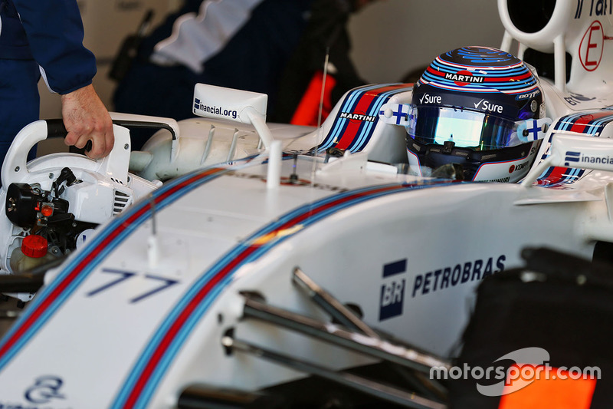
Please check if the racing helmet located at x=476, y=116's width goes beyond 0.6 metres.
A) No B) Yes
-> A
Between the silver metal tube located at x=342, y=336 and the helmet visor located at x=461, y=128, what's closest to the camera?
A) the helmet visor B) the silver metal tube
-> B
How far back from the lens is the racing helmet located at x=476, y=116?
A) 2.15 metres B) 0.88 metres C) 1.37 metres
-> A
